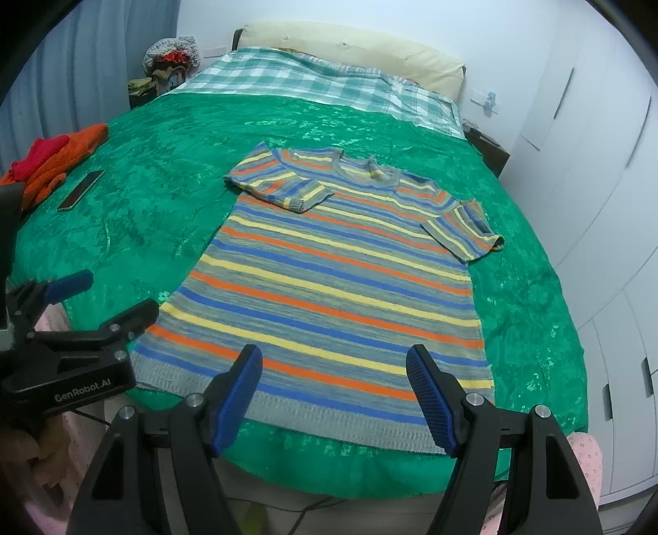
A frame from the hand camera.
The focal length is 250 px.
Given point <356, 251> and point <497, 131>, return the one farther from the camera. Point <497, 131>
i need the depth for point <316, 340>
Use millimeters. About 245 mm
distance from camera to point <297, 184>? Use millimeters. About 400 mm
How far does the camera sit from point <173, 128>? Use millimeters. About 570 mm
